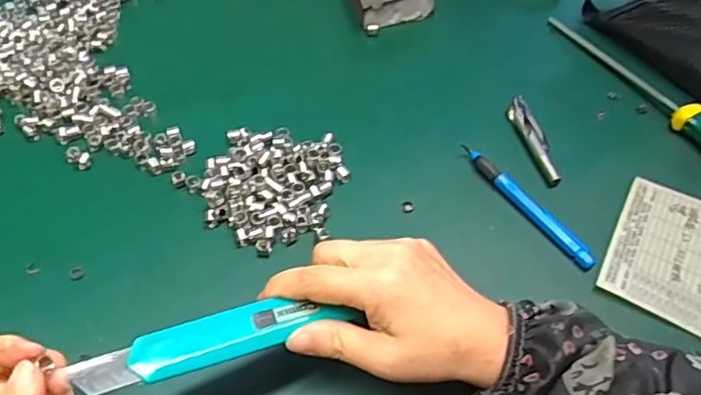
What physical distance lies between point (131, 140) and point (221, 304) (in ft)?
0.52

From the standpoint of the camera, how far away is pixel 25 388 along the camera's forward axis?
26.3 centimetres

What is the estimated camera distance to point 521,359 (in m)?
0.30

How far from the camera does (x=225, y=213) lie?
412 millimetres

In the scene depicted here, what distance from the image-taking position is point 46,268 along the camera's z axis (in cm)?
39.4

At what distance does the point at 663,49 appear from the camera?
510 mm

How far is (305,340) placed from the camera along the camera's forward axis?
30.2 cm

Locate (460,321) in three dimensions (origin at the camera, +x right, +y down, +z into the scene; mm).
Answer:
(56, 63, 301)

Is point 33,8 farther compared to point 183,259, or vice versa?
point 33,8

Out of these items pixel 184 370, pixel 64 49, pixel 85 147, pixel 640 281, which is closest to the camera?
pixel 184 370

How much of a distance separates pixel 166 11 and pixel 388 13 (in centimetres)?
20.6

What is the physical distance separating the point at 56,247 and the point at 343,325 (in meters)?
0.22

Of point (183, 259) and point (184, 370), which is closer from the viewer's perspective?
point (184, 370)

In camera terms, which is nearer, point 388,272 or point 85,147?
point 388,272

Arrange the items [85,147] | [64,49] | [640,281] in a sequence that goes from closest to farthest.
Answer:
[640,281] < [85,147] < [64,49]

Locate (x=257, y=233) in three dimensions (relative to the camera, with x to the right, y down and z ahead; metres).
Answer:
(-0.063, 0.024, 0.403)

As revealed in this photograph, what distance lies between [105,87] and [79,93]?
20mm

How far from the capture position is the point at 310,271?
0.31 metres

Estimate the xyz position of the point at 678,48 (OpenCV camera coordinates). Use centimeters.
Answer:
(27.3, -12.3, 49.9)

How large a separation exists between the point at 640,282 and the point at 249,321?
0.847 ft

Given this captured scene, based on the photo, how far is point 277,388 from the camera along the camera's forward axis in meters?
0.35

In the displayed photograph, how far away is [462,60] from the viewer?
0.54 meters

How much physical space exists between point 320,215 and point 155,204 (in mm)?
118
